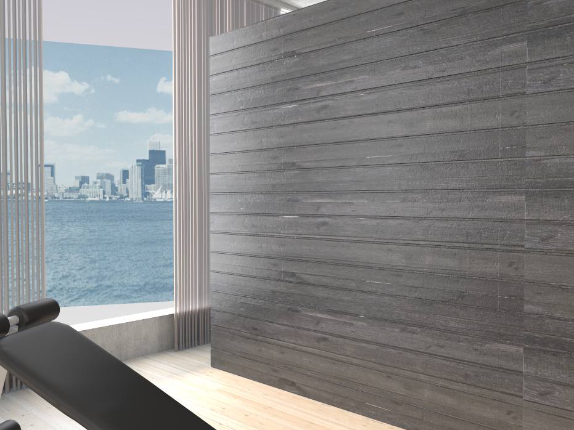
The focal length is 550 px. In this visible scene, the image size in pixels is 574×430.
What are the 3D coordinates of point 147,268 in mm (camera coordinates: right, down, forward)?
(-8158, 3144, 31853)

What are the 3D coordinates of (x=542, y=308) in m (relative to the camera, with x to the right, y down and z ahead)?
(1.02, 0.37, 2.17)

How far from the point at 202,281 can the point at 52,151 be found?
2912cm

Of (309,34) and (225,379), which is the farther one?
(225,379)

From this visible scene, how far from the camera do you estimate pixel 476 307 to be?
236cm

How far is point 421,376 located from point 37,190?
2361mm

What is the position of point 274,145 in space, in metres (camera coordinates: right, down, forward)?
(-0.07, -0.40, 3.15)

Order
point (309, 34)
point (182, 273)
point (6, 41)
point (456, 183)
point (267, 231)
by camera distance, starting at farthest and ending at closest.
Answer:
1. point (6, 41)
2. point (182, 273)
3. point (267, 231)
4. point (309, 34)
5. point (456, 183)

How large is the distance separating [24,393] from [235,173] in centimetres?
175

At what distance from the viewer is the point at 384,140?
2.66 m

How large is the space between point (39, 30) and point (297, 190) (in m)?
1.78

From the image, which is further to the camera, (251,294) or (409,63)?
(251,294)

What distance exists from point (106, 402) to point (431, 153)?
5.56ft

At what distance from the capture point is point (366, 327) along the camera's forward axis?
2742 mm

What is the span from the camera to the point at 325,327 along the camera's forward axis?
2.92 metres

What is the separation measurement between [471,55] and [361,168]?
2.40 ft

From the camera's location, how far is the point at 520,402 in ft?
7.34

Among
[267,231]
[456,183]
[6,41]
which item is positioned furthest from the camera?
[6,41]

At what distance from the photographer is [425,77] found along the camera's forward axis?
8.19 ft

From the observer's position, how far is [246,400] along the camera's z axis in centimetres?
298

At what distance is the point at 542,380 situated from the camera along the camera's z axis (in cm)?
218

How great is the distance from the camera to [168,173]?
105 feet

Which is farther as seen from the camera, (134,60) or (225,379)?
(134,60)
